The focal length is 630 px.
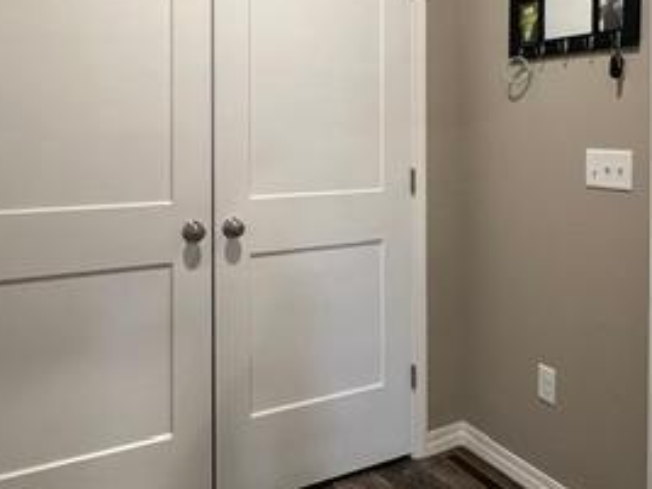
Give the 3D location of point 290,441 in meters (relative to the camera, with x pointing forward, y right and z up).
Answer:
(2.25, -0.10, -0.63)

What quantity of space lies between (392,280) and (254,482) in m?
0.79

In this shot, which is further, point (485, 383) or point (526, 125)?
point (485, 383)

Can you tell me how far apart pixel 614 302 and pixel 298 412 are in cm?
108

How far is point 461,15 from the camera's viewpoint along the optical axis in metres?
2.27

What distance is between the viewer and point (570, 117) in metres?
1.90

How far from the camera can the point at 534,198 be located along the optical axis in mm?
2090

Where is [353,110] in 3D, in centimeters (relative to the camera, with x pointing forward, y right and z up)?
(216, 11, 48)

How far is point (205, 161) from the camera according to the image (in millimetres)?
1949

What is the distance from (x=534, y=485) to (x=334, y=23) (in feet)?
5.59

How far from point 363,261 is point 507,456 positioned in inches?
34.1

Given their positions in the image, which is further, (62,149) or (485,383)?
(485,383)

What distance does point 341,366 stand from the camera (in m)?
2.31

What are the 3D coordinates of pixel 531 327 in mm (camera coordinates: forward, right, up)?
(2184, 713, -263)

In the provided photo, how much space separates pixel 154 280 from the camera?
196 centimetres

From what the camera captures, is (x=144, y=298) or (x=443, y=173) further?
(x=443, y=173)

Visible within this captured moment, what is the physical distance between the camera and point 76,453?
76.7 inches

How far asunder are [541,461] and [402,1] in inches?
65.1

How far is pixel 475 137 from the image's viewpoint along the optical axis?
2.32 m

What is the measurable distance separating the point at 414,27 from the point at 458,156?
20.6 inches

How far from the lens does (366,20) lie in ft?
6.93
